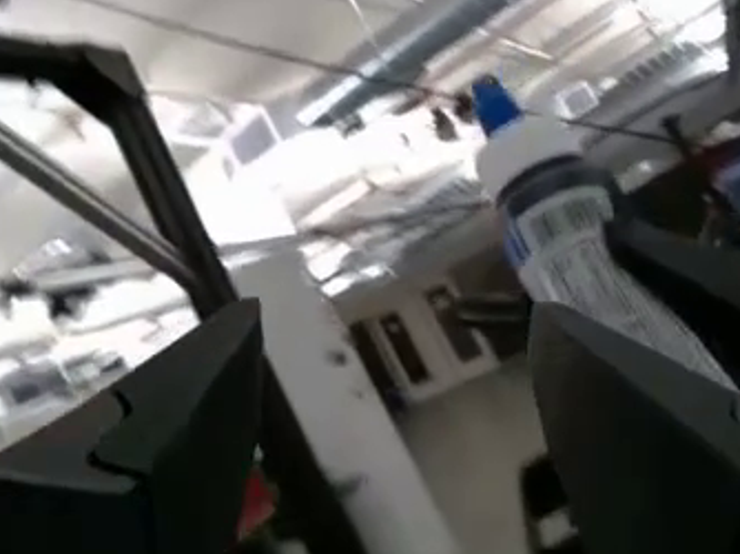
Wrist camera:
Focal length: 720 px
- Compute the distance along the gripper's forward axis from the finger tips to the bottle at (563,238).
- 0.059 m
